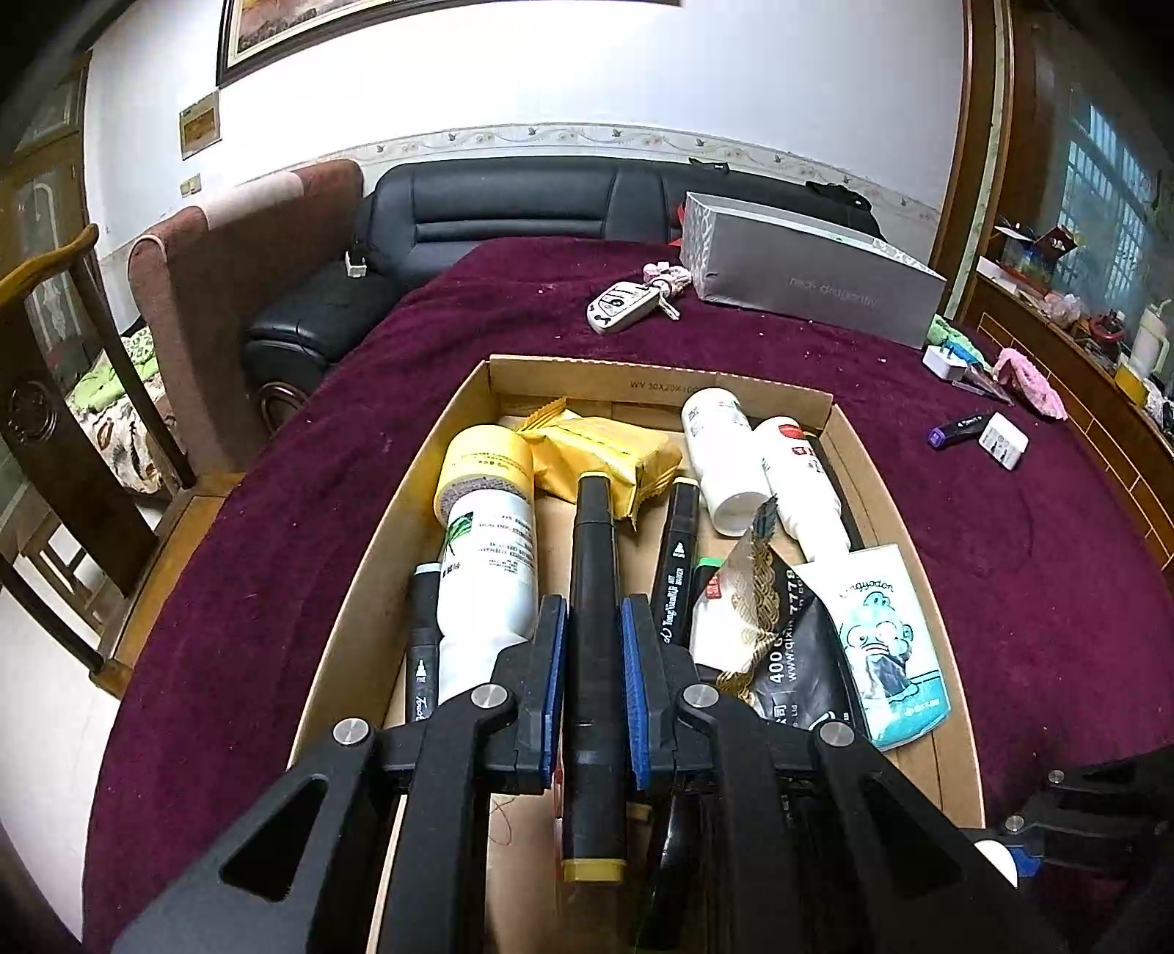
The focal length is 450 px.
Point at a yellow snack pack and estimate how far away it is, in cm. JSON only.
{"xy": [607, 454], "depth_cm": 18.4}
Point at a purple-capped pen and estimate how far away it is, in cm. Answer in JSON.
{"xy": [954, 430], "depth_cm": 27.1}
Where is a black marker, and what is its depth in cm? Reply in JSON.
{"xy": [593, 527], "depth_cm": 15.2}
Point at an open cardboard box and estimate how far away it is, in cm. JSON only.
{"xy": [660, 376], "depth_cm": 23.4}
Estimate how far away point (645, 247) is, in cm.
54.0
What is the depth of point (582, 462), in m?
0.188
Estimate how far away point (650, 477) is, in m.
0.192
